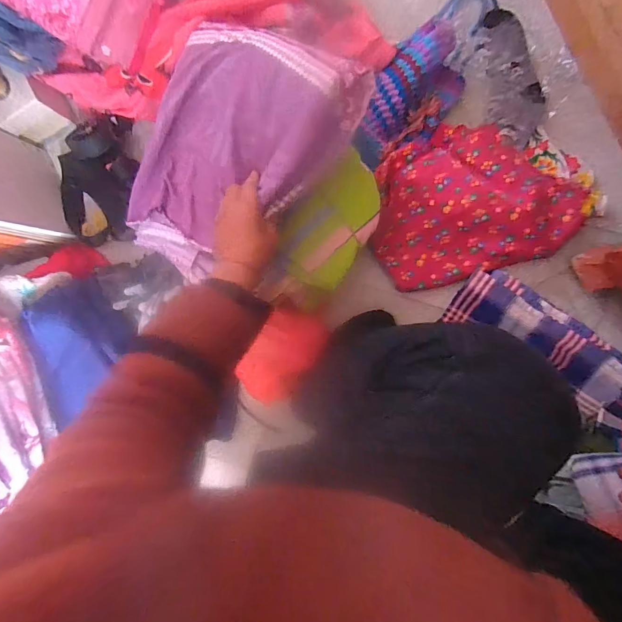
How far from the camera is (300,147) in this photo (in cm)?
45.2

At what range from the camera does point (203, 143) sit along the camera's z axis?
0.503 metres

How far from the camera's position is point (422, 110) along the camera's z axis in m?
0.626

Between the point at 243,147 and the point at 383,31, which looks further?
the point at 383,31

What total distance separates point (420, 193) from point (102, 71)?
57.5 centimetres

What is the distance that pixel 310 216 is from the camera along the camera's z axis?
545 millimetres

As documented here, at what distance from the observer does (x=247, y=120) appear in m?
0.472

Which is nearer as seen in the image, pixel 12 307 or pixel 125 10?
pixel 125 10

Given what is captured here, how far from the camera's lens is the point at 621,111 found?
43.9 cm

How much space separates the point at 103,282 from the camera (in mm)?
646

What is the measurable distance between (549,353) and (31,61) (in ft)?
3.226

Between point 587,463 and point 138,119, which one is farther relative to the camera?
point 138,119

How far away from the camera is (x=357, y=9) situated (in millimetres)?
594

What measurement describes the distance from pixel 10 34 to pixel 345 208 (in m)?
0.592

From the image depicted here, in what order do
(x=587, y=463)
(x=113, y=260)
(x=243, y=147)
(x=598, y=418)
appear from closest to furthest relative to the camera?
1. (x=243, y=147)
2. (x=587, y=463)
3. (x=598, y=418)
4. (x=113, y=260)

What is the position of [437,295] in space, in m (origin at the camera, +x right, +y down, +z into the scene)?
(0.223, -0.030, 0.664)

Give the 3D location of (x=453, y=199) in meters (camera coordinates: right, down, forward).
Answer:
(0.230, -0.182, 0.602)

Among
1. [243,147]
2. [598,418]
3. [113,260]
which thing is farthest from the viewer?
[113,260]

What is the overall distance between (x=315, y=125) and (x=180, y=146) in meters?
0.210

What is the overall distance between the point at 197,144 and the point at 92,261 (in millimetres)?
356

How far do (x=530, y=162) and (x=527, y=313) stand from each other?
0.260m

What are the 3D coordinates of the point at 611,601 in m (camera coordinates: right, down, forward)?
(0.323, 0.312, 0.424)

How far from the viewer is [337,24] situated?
583mm
